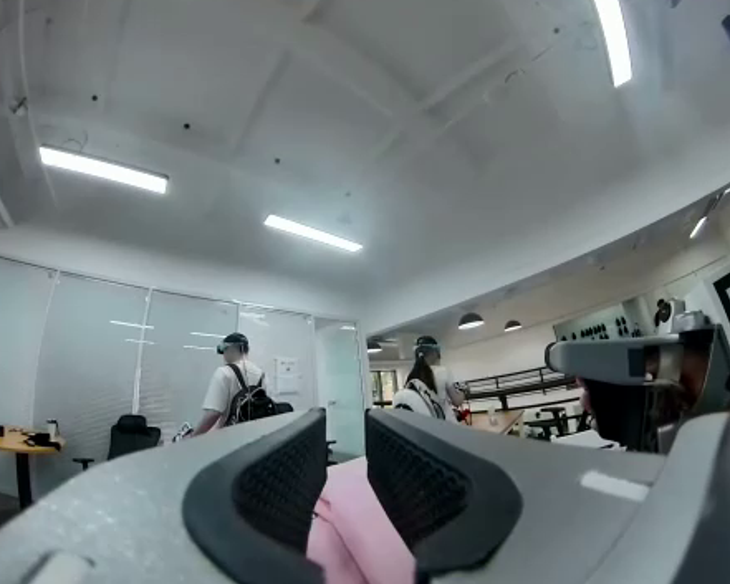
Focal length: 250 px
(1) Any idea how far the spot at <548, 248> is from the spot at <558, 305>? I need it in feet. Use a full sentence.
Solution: The distance of the spot at <548, 248> from the spot at <558, 305> is about 15.0 feet.
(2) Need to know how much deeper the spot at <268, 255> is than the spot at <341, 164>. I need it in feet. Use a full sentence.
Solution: From the viewpoint, the spot at <268, 255> is farther than the spot at <341, 164> by approximately 2.3 feet.
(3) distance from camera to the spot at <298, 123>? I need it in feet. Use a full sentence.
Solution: The spot at <298, 123> has a depth from the camera of 7.7 feet.
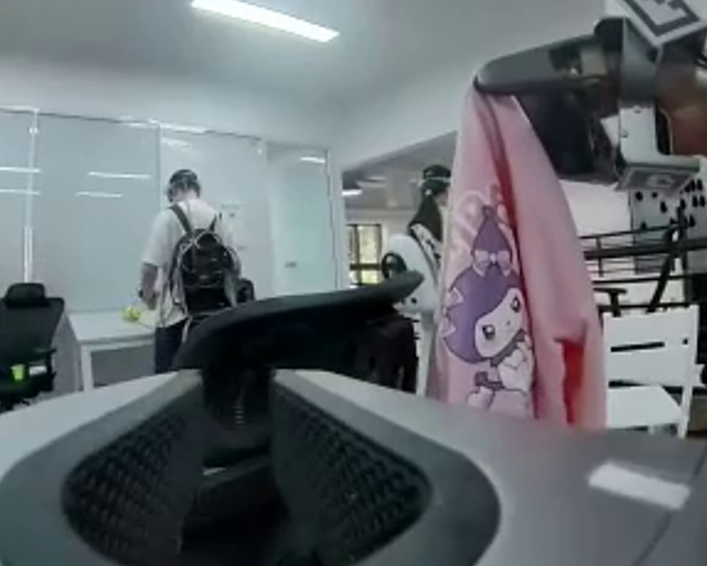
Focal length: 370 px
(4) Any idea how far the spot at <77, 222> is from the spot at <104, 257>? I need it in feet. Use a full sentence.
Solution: The distance of the spot at <77, 222> from the spot at <104, 257> is about 1.2 feet.
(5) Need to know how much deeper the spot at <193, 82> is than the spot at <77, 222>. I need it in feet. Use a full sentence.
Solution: From the viewpoint, the spot at <193, 82> is farther than the spot at <77, 222> by approximately 2.2 feet.
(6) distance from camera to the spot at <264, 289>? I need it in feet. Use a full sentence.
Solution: The spot at <264, 289> has a depth from the camera of 12.1 feet.
